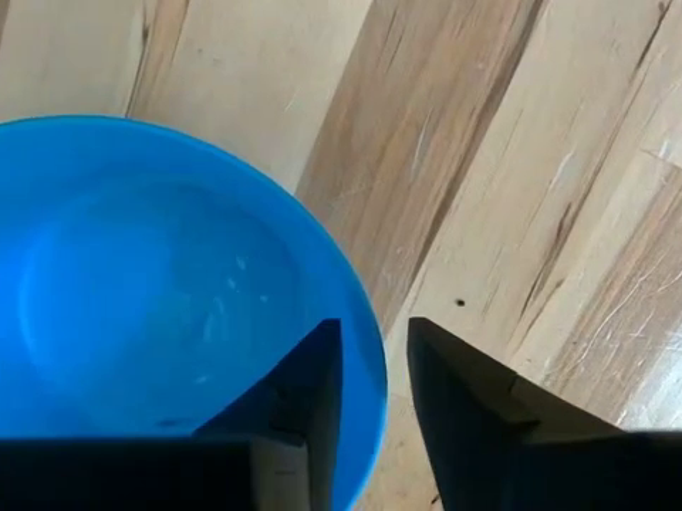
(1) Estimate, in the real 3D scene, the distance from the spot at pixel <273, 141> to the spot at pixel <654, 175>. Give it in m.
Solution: around 0.120 m
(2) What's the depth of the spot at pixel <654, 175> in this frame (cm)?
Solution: around 14.5 cm
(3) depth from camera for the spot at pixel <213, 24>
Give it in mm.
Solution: around 134 mm
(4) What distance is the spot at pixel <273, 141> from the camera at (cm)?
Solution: around 14.2 cm
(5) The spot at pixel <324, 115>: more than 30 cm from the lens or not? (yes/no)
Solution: no
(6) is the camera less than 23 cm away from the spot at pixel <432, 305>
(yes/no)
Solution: yes
